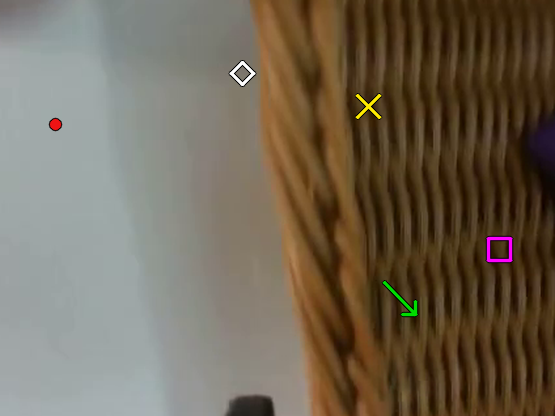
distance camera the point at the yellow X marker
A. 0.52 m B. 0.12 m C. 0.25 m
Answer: C. 0.25 m
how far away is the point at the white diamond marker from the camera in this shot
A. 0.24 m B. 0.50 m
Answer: A. 0.24 m
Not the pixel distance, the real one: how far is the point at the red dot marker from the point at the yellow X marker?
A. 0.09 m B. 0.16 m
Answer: A. 0.09 m
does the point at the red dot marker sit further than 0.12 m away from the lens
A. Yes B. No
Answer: A. Yes
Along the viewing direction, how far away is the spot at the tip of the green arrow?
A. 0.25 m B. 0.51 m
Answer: A. 0.25 m
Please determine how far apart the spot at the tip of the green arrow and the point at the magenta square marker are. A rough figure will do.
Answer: 0.04 m
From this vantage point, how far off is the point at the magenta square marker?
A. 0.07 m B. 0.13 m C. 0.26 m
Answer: C. 0.26 m
